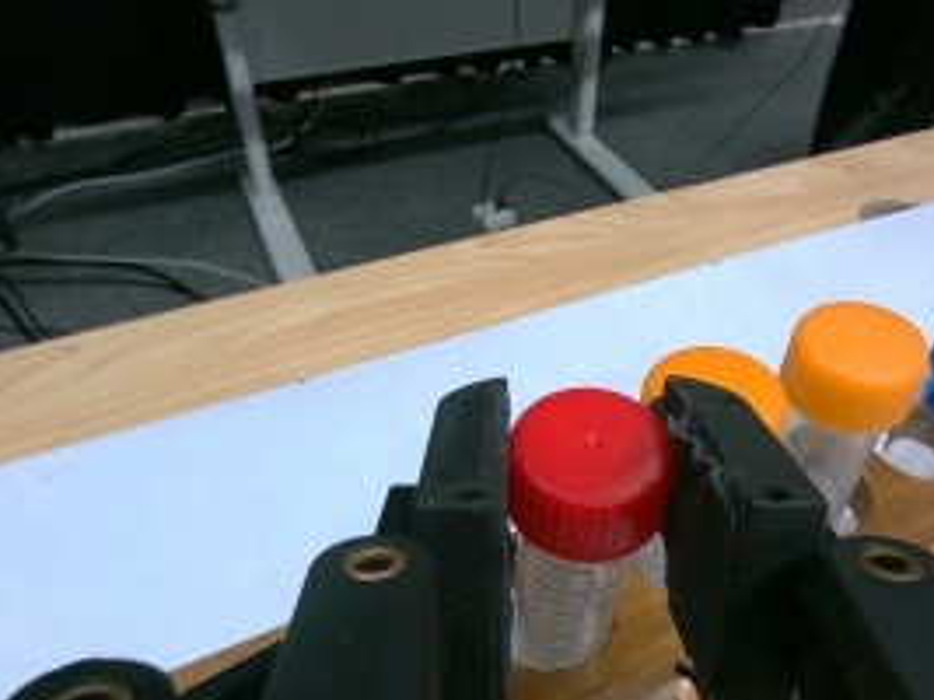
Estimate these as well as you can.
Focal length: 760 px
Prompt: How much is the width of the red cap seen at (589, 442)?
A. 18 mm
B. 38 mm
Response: A

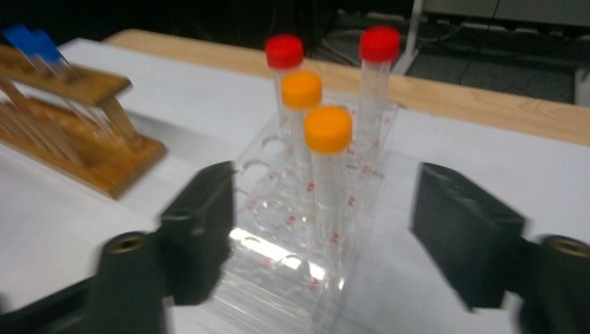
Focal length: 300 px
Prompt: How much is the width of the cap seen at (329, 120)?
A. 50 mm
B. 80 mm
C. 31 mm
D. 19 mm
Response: D

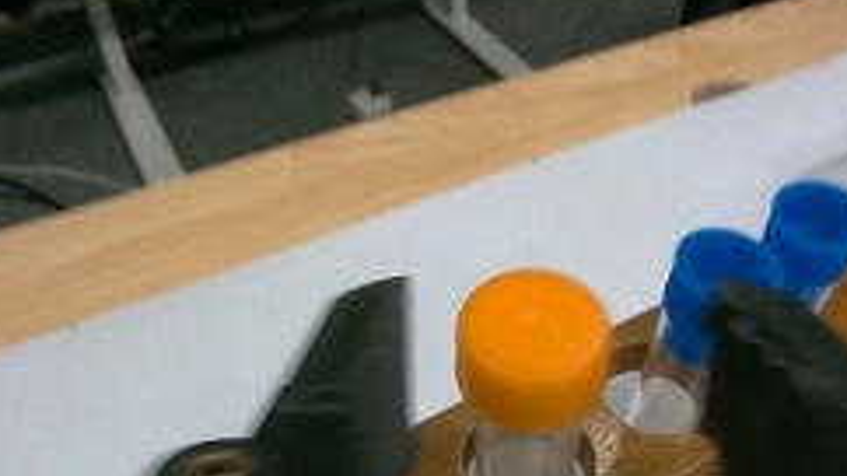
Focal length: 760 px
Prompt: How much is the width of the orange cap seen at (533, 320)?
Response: 19 mm

